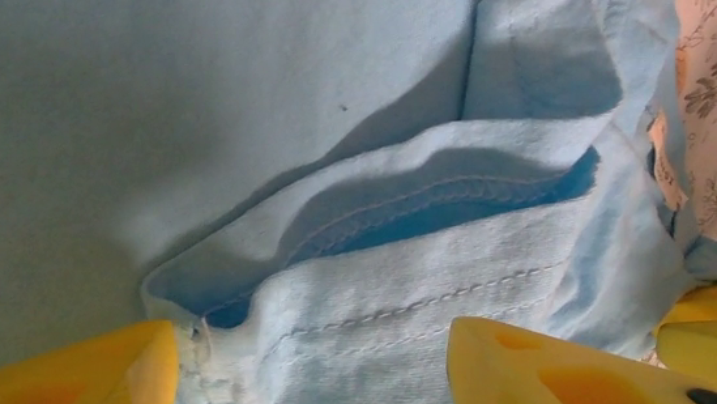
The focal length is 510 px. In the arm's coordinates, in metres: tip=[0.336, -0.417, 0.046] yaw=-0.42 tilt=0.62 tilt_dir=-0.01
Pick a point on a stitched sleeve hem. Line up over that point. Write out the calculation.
Stitched sleeve hem: pixel (404, 272)
Spot straight below the gripper: (284, 316)
Gap right in the image ~ 0.027 m
Gap up in the image ~ 0.004 m
Image right, in the arm's axes = (cos(yaw), sin(yaw)) = (cos(-0.42), sin(-0.42)) = (0.913, -0.408)
Image up, in the arm's axes = (-sin(yaw), cos(yaw)) = (0.408, 0.913)
Move = gap right * image right + gap up * image up = 0.027 * (0.913, -0.408) + 0.004 * (0.408, 0.913) = (0.026, -0.007) m
Goal = tip + move = (0.336, -0.417) + (0.026, -0.007) = (0.362, -0.424) m
Distance to move = sqrt(0.026**2 + (-0.007)**2) = 0.027 m
Lined up already (within 0.02 m)? 0.027 >= 0.02, so no
